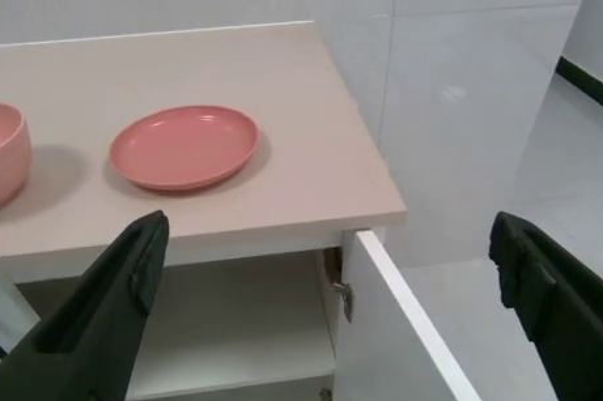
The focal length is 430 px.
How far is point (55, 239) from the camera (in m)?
0.405
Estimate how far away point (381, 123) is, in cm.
104.2
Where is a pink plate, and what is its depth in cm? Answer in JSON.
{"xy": [187, 145], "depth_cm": 51.2}
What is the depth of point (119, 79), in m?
0.649
